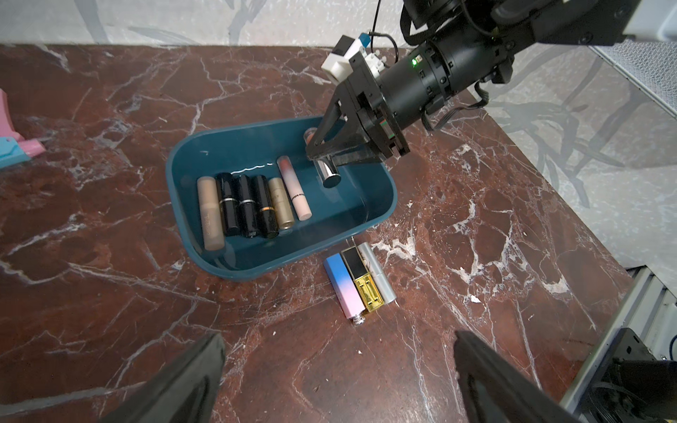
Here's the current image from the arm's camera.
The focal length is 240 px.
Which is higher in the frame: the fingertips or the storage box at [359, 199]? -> The storage box at [359, 199].
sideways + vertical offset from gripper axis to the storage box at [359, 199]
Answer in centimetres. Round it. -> Right by 3 cm, down by 6 cm.
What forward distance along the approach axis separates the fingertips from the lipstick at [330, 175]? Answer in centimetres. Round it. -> 20 cm.
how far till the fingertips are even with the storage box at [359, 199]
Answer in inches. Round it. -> 11 in.
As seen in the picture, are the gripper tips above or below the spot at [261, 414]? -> Above.
